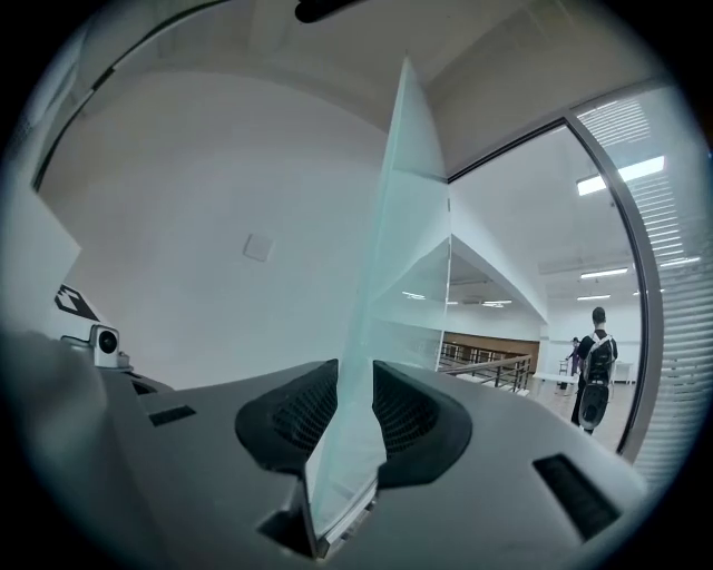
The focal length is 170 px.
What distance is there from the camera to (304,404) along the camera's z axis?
0.236 ft

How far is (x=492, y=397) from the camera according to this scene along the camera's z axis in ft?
0.168

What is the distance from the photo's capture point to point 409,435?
69 millimetres

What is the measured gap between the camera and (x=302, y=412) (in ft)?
0.230

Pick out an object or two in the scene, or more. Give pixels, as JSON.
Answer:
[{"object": "glass door", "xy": [393, 278]}]

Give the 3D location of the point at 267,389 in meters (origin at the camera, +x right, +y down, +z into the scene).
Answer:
(-0.041, 0.049, 0.064)

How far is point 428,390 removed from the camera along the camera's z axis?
0.067 meters

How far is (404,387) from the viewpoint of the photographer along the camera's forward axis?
7.9 cm

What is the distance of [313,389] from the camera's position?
8.0cm

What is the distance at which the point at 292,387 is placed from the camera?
0.069 metres

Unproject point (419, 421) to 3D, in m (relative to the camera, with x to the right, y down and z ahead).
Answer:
(0.030, 0.068, 0.065)
